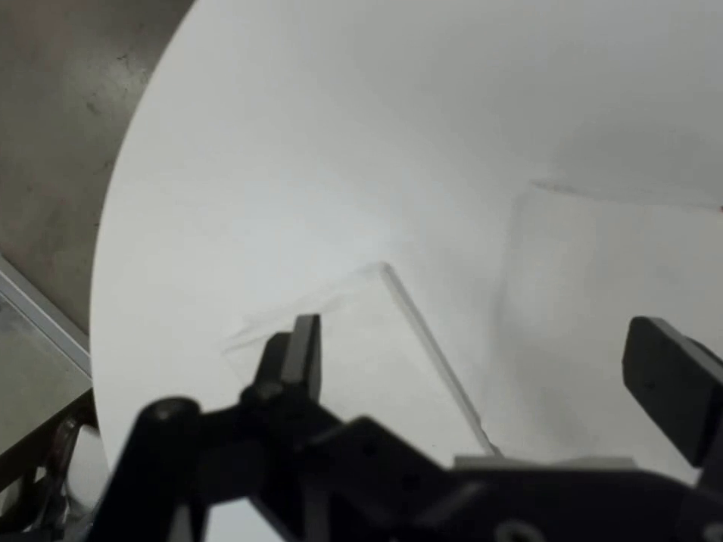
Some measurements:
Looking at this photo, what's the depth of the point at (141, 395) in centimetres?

46.5 cm, roughly.

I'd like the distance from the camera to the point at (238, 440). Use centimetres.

11.2 cm or so.

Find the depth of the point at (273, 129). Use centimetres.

It's about 33.9 cm away.

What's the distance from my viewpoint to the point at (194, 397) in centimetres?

44.2 cm.

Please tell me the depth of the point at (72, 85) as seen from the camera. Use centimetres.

138.6 cm.

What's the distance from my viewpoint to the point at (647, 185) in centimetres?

It's 27.2 cm away.

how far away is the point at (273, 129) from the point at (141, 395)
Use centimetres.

~26.2 cm

